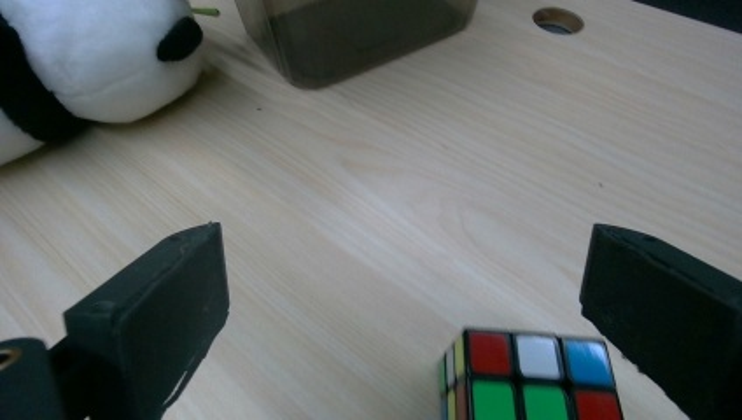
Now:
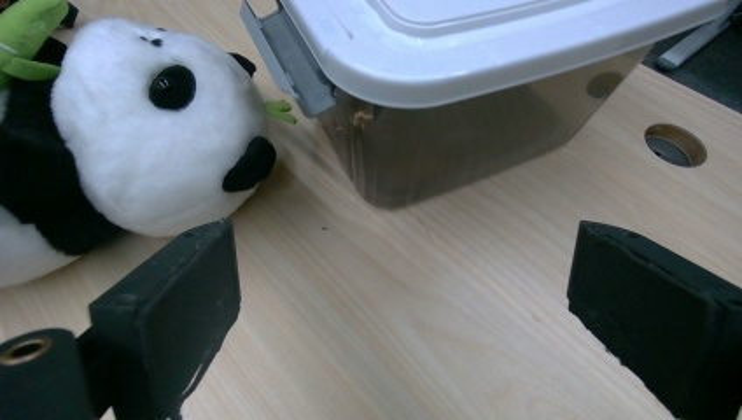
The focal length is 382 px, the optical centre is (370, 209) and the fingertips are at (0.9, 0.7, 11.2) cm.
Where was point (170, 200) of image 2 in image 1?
[111, 64]
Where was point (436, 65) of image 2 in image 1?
out of view
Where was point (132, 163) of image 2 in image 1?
[70, 28]
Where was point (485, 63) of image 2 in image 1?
out of view
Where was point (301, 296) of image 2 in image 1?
[244, 158]
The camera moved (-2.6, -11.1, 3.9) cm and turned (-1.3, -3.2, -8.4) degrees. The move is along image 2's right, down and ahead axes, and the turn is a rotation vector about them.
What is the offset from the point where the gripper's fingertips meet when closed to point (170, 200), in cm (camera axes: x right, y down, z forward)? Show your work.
Match in image 1: (111, 64)
Lens distortion: small
With the camera's turn undone = (111, 64) rotated by (1.3, 3.2, 8.4) degrees = (162, 25)
Disparity in y = 25 - 200 = -175 px
Pixels from centre = 25 - 209 = -184 px
Depth = (focal length · move down - pixels from centre · move ahead) / disparity = (382 · (-11.1) - (-184) · 3.9) / (-175) = (-4240.2 - (-717.6)) / (-175) = -3522.6 / (-175) = 20.1 cm
Right of the camera = (x - centre x) · depth / focal length = (170 - 370) · 20.1 / 382 = -10.5 cm
Down from the camera = (y - centre y) · depth / focal length = (200 - 209) · 20.1 / 382 = -0.5 cm
Offset = (right, down, depth) - fingertips = (-10.5, -0.5, 20.1) - (0.9, 0.7, 11.2) = (-11.4, -1.2, 8.9) cm
Between the fingers? no
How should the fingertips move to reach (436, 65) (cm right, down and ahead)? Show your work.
Match in image 1: out of view, so can't triangulate
Depth ≈ 15.7 cm
Right of the camera = (x - centre x) · depth / focal length = (436 - 370) · 15.7 / 382 = 2.7 cm
Down from the camera = (y - centre y) · depth / focal length = (65 - 209) · 15.7 / 382 = -5.9 cm
Offset = (right, down, depth) - fingertips = (2.7, -5.9, 15.7) - (0.9, 0.7, 11.2) = (1.8, -6.6, 4.5) cm
Between the fingers? no
